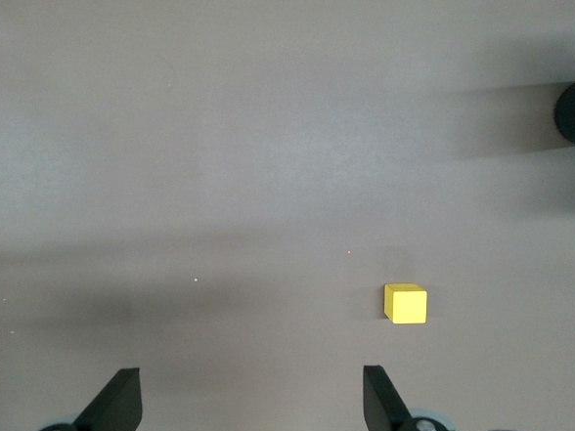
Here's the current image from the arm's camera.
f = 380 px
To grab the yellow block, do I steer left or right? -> Right
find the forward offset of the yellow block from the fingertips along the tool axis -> Around 387 mm
